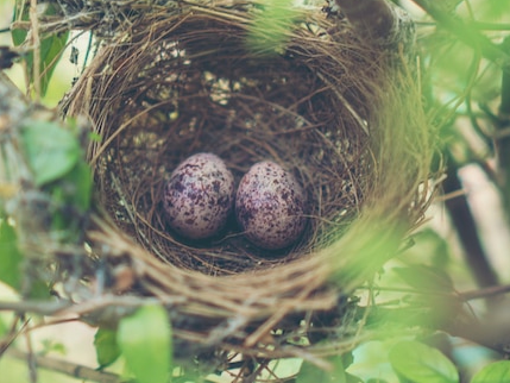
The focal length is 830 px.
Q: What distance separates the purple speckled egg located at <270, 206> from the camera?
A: Estimated at 23.1 cm.
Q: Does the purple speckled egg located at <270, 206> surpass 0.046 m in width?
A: no
